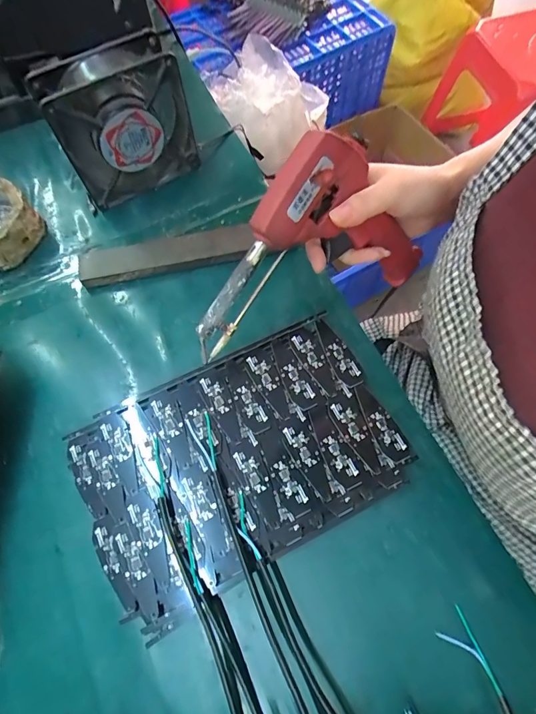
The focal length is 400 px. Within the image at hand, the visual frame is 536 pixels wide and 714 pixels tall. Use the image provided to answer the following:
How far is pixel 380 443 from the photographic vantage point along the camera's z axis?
31.2 centimetres

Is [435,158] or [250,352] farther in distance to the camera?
[435,158]

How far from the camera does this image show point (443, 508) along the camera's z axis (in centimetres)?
30.4

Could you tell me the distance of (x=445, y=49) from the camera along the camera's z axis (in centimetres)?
118.3

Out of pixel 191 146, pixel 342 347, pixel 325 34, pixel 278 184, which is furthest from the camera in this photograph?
pixel 325 34

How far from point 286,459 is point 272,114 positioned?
59.0cm

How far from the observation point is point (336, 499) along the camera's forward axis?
11.77 inches

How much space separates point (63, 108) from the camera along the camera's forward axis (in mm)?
316

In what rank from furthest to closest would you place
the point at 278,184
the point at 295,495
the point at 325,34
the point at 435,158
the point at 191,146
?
the point at 435,158 → the point at 325,34 → the point at 191,146 → the point at 295,495 → the point at 278,184

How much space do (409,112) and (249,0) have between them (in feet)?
1.818

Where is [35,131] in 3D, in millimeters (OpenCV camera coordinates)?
(-271, -263, 461)

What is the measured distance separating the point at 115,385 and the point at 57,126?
0.222 metres

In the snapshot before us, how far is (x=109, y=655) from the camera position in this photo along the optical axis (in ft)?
0.897

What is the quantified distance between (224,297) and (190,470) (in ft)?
0.447

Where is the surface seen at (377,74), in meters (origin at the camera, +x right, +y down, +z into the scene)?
(0.312, -0.805, 1.126)

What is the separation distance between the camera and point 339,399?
330 mm

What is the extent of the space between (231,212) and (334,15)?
107.2 cm

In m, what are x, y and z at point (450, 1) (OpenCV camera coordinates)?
(0.523, -1.020, 1.135)

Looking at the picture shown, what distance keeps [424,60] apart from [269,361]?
130.3 centimetres

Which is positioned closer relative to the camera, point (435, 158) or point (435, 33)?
point (435, 33)

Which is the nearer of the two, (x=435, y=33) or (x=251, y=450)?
(x=251, y=450)

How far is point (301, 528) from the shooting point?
29.3cm

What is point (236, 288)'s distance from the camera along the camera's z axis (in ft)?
0.945
